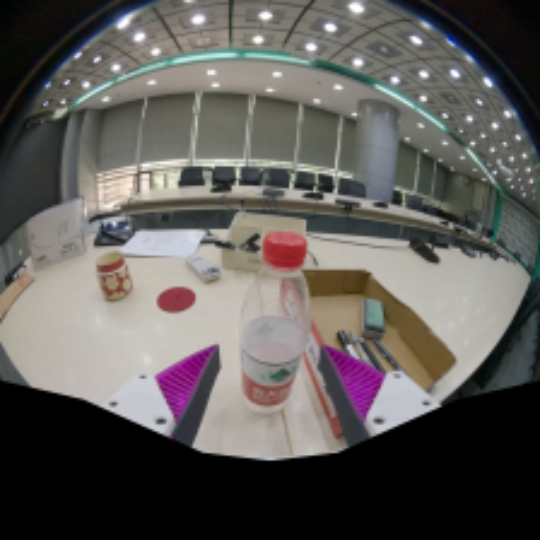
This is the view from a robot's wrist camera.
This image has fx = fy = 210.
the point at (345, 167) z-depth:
5.57 metres.
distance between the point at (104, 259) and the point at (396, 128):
5.05 metres.
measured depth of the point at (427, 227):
2.17 metres.
